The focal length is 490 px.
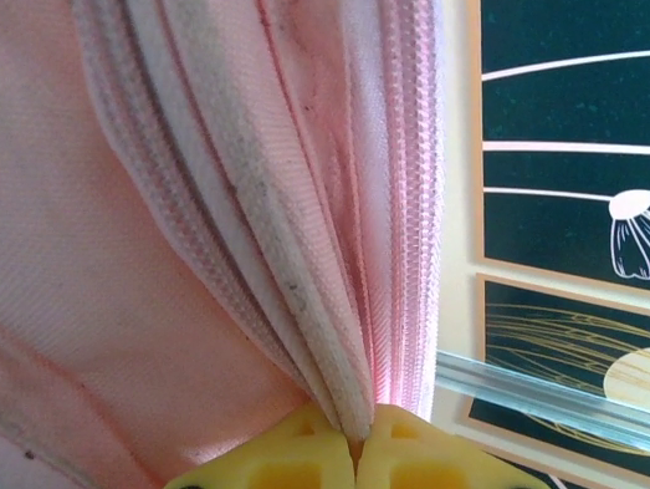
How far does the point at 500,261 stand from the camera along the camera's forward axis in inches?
22.45

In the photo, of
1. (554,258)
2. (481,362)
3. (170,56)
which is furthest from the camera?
(481,362)

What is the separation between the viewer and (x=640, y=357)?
0.580m

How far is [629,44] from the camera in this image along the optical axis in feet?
1.121

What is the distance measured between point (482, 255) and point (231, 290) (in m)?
0.538

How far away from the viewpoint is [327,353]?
7.5 centimetres

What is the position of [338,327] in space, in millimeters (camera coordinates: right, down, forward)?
(2, 13, 75)

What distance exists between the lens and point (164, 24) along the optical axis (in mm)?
62

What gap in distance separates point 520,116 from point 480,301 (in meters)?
0.292

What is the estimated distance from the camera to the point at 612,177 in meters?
0.424

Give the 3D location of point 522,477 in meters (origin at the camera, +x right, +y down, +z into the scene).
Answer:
(0.027, 0.032, 0.065)

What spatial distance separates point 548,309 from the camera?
0.591m

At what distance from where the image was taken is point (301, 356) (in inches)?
3.03

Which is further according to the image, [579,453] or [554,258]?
[579,453]

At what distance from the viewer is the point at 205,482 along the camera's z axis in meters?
0.066

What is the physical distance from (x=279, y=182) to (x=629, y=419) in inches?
30.74

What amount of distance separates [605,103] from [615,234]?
0.484ft

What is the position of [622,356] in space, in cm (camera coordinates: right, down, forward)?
(37.4, 14.1, 59.4)

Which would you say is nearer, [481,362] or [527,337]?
[527,337]

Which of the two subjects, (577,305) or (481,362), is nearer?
(577,305)

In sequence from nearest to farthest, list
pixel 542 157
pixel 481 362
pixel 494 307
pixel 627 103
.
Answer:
pixel 627 103 → pixel 542 157 → pixel 494 307 → pixel 481 362

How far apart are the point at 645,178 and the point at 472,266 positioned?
0.747ft

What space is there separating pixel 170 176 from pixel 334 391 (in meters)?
0.041
